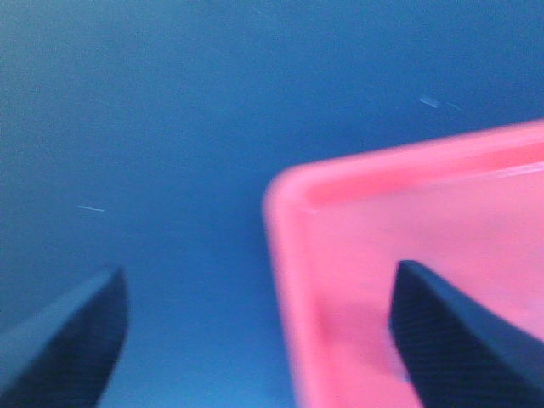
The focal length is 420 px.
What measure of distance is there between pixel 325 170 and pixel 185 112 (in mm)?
171

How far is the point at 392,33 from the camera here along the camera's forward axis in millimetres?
438

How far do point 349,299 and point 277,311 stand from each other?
0.06 meters

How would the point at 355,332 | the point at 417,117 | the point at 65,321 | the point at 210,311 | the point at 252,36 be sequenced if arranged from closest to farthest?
the point at 65,321
the point at 355,332
the point at 210,311
the point at 417,117
the point at 252,36

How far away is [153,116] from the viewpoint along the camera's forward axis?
1.463 feet

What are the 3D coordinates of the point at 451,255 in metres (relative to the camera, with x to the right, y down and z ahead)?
(0.150, 0.056, 0.338)

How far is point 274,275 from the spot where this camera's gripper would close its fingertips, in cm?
23.9

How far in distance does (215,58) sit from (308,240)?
235mm

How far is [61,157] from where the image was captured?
17.46 inches

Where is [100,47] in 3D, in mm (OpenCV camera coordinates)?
(-192, -163, 500)

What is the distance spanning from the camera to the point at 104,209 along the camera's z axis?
1.344ft

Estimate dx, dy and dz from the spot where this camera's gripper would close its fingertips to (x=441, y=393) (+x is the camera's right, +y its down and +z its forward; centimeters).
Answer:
(3.2, 0.8, -4.3)

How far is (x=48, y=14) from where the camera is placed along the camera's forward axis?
53.7 cm

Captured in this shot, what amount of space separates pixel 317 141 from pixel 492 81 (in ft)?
0.56

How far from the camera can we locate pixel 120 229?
1.308 feet

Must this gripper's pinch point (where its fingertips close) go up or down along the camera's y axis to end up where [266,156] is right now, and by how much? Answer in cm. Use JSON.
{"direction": "up", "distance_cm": 5.7}

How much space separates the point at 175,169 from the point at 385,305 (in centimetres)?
22.8

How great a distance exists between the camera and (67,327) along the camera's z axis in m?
0.08

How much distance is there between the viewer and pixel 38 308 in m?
0.38

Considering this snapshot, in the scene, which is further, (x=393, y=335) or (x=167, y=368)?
(x=167, y=368)

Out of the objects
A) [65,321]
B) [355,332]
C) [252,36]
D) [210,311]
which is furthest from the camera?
[252,36]

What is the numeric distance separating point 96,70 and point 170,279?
0.27m

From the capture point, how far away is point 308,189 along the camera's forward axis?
351 millimetres

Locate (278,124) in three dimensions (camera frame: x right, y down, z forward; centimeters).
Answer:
(1.5, -6.0, 41.5)

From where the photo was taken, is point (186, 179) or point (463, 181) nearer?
point (463, 181)

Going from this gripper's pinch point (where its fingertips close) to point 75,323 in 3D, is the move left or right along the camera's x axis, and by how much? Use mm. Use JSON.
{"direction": "left", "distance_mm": 36}
